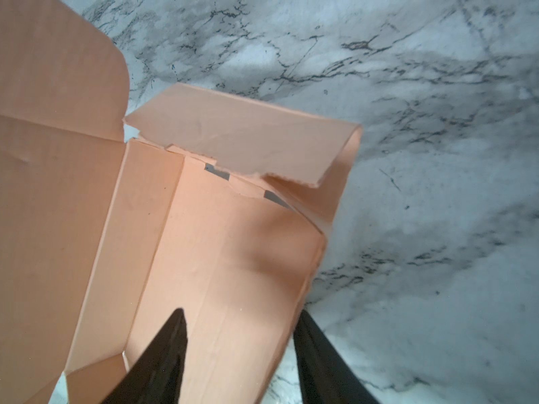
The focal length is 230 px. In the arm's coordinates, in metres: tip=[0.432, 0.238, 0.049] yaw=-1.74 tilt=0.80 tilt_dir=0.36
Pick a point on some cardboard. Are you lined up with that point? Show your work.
Cardboard: pixel (85, 232)
Going straight down, the gripper lands at: (265, 310)
Offset right in the image ≈ -0.077 m
Offset up in the image ≈ 0.037 m
Image right, in the arm's axes = (cos(yaw), sin(yaw)) = (cos(-1.74), sin(-1.74)) = (-0.168, -0.986)
Image up, in the arm's axes = (-sin(yaw), cos(yaw)) = (0.986, -0.168)
Move = offset right × image right + offset up × image up = -0.077 × (-0.168, -0.986) + 0.037 × (0.986, -0.168) = (0.049, 0.070) m
Goal = tip + move = (0.432, 0.238) + (0.049, 0.070) = (0.481, 0.308) m
Distance to move = √(0.049² + 0.070²) = 0.085 m
Lined up (within 0.02 m)? 0.085 ≥ 0.02, so no
